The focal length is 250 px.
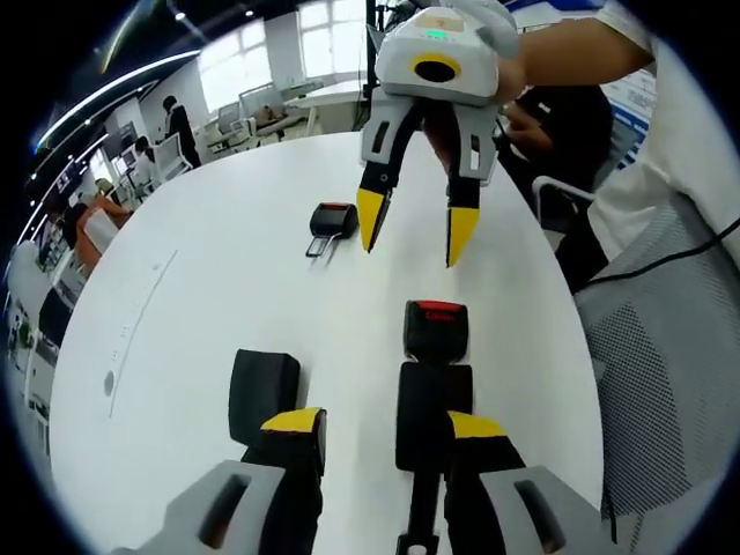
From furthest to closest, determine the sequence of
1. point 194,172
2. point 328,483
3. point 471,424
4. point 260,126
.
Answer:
1. point 260,126
2. point 194,172
3. point 328,483
4. point 471,424

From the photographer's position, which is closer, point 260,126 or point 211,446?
point 211,446

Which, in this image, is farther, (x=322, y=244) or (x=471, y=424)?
(x=322, y=244)

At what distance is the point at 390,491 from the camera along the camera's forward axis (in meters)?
0.13

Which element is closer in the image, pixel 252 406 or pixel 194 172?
pixel 252 406

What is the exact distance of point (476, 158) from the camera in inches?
5.83

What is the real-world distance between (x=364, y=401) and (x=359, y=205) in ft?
0.49

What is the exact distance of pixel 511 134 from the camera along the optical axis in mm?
691

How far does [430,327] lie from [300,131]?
2615 mm

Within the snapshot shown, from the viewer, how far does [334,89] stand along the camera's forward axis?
1531mm

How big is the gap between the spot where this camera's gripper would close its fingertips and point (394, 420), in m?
0.06

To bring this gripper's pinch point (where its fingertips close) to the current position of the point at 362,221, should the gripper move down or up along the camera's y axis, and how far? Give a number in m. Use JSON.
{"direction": "up", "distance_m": 0.116}

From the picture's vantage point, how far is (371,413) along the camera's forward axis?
0.559 feet

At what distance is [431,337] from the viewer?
0.17 m

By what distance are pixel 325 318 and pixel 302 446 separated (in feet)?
0.50

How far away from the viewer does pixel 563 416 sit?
0.15 meters

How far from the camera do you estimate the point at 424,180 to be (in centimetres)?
36.4

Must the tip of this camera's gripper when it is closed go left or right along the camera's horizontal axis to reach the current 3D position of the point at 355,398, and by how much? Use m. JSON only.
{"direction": "left", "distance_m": 0.023}

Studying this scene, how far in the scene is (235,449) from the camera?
5.85 inches

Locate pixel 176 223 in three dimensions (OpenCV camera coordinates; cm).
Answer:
(-42.7, -15.2, 36.3)

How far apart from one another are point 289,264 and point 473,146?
8.68 inches

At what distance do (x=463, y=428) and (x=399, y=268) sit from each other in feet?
0.61

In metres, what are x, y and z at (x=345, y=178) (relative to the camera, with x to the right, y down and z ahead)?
(-0.060, -0.200, 0.379)

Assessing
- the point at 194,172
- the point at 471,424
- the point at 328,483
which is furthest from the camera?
the point at 194,172

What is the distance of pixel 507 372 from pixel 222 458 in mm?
256

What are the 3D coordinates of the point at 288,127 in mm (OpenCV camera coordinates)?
(-971, -1779, 2003)

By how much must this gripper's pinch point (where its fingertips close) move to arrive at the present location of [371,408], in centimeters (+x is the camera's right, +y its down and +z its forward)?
(-1.0, 2.7, 5.7)
